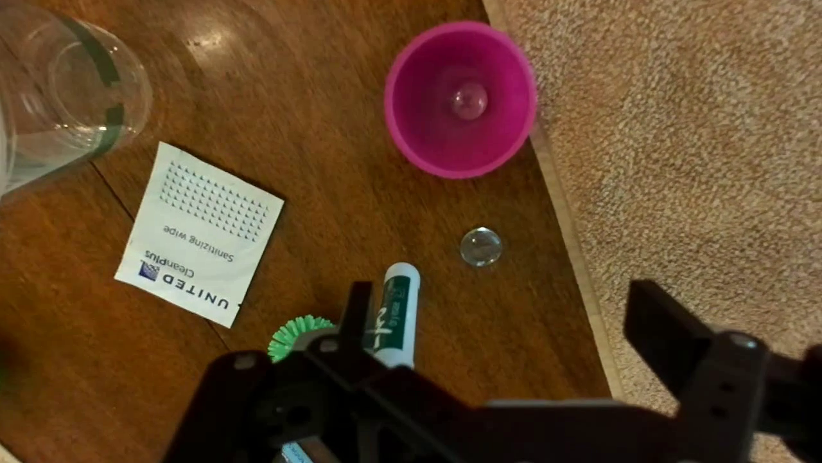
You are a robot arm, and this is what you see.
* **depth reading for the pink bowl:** 20.7 centimeters.
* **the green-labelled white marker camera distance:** 19.6 centimeters.
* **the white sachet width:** 6.5 centimeters.
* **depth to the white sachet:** 23.9 centimeters.
